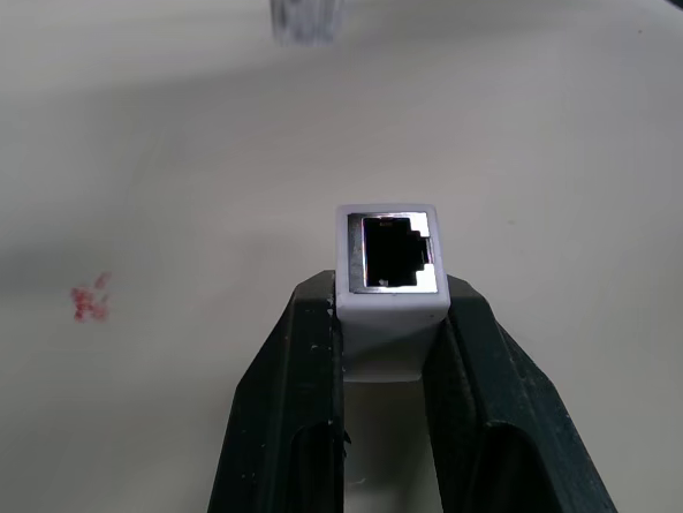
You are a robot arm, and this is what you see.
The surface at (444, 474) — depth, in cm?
About 7.3 cm.
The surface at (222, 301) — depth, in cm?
About 10.7 cm.
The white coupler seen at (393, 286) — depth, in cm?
About 7.7 cm.
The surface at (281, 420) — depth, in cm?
About 6.1 cm.
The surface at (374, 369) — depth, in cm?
About 8.8 cm.
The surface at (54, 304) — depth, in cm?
About 10.7 cm.
